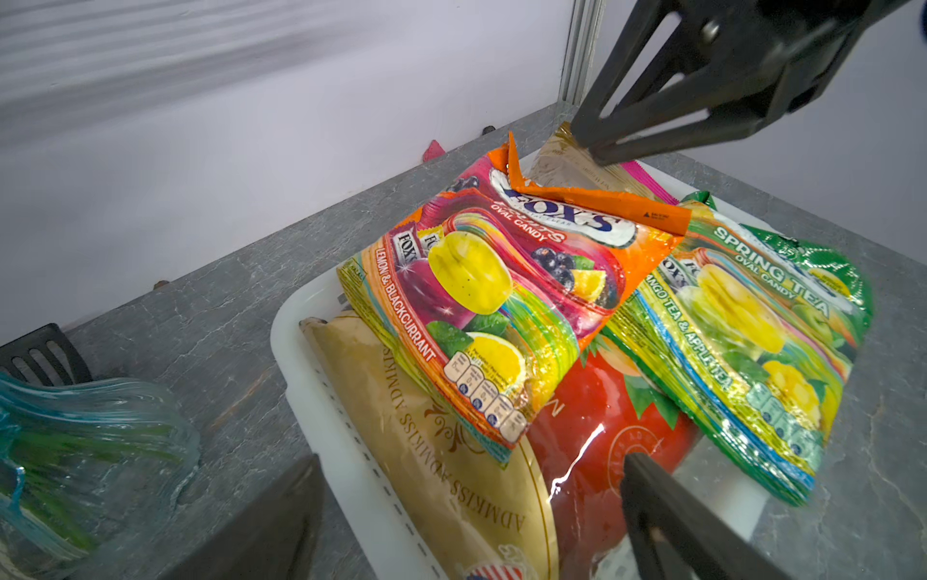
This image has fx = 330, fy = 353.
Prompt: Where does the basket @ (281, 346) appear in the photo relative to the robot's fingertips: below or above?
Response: Above.

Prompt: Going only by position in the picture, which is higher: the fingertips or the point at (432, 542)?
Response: The fingertips.

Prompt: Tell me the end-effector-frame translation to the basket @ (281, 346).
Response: Left by 11.7 cm; down by 3.6 cm; forward by 10.4 cm.

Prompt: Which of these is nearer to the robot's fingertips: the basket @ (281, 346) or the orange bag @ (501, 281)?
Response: The orange bag.

